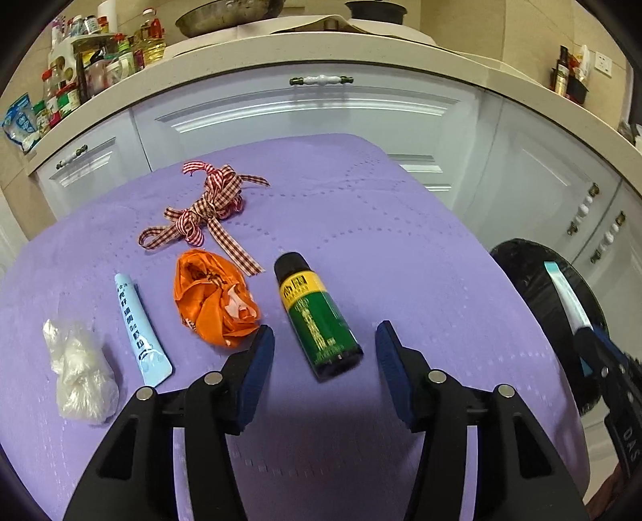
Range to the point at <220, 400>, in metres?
about 0.067 meters
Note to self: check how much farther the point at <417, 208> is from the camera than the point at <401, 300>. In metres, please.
about 0.060 meters
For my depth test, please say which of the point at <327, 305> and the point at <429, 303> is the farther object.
the point at <429, 303>
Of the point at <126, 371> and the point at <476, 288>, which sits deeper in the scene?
the point at <476, 288>
